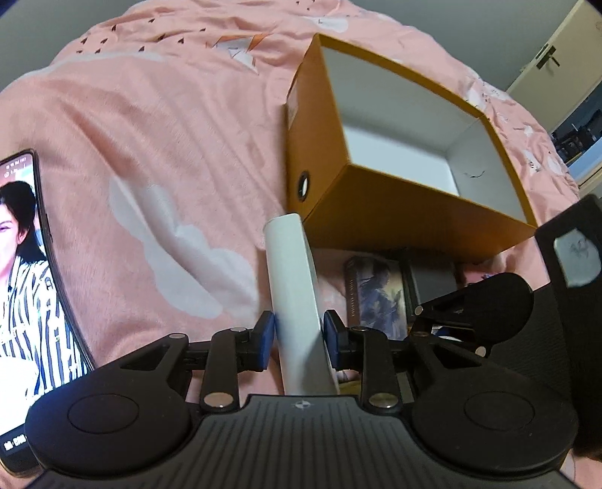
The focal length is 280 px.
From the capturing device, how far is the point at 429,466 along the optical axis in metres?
0.037

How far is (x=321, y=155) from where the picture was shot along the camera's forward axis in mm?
206

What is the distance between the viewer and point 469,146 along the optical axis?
1.232 feet

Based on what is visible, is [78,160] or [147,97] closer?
[78,160]

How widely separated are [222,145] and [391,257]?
20.2 centimetres

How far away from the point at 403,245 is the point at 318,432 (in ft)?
0.816

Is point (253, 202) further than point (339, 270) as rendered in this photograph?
No

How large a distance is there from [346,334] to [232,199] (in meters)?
0.139

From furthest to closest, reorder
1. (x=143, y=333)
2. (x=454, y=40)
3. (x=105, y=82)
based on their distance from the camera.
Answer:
1. (x=454, y=40)
2. (x=105, y=82)
3. (x=143, y=333)

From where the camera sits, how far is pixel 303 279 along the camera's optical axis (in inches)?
6.00

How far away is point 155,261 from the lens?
143 millimetres

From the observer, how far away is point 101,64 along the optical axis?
0.498ft

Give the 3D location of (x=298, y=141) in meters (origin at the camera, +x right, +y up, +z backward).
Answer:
(-0.003, 0.106, -0.258)

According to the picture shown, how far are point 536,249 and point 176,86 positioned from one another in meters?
0.495

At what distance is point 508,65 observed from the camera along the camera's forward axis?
1313 millimetres

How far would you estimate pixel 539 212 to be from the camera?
0.329m

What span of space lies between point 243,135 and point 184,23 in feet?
0.932

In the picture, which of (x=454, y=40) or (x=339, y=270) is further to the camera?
(x=454, y=40)

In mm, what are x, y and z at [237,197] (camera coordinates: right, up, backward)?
(-50, 41, -210)

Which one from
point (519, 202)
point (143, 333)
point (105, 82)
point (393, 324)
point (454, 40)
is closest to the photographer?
point (143, 333)

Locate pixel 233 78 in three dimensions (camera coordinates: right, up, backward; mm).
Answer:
(-83, 210, -288)

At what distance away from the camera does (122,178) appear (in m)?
0.146

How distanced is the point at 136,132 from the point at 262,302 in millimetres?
155
